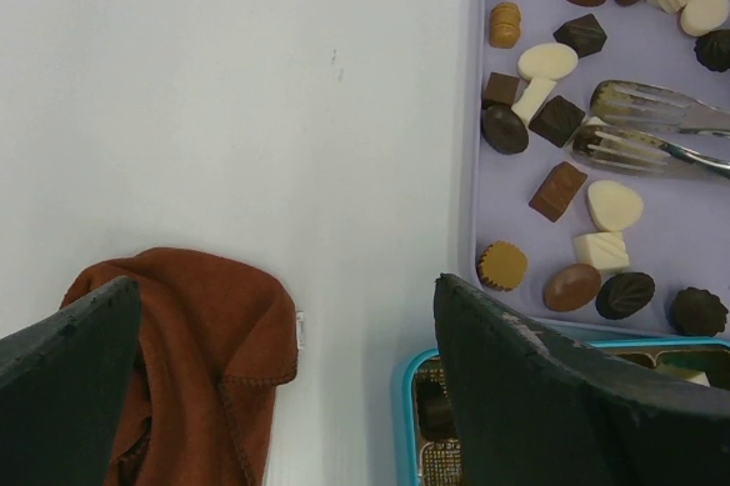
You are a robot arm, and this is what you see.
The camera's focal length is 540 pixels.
Input: sideways move needed to align with the purple tray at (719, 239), in m?
Output: Looks like 0.280 m right.
Input: Along the gripper's pointing direction, how far is the fingertip plane from the purple tray, in m?
Output: Around 0.128 m to go.
Input: What distance is the reddish-brown cloth at (219, 351) from the robot's fingertips, in m?
Output: approx 0.207 m
